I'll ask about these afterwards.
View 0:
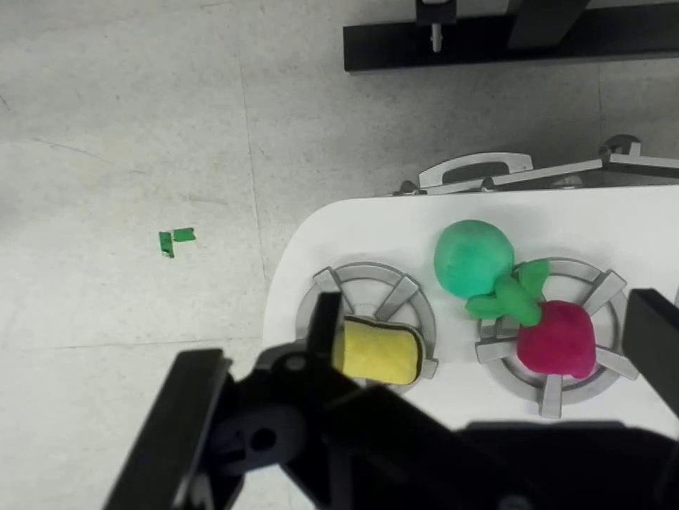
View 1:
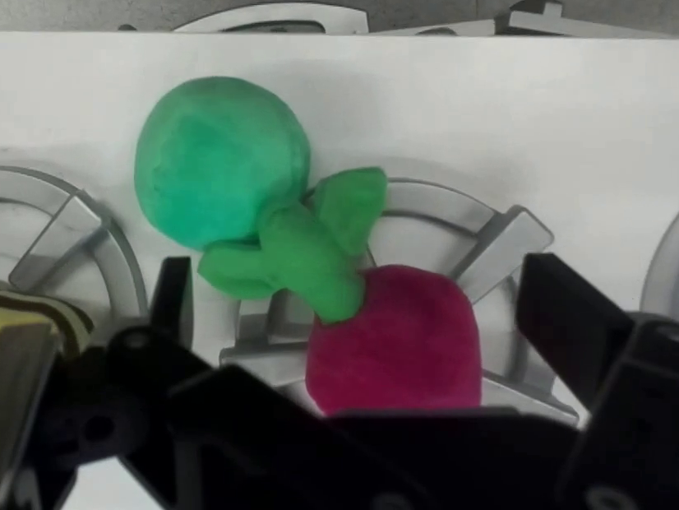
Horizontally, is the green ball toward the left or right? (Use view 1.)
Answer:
left
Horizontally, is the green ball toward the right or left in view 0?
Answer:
right
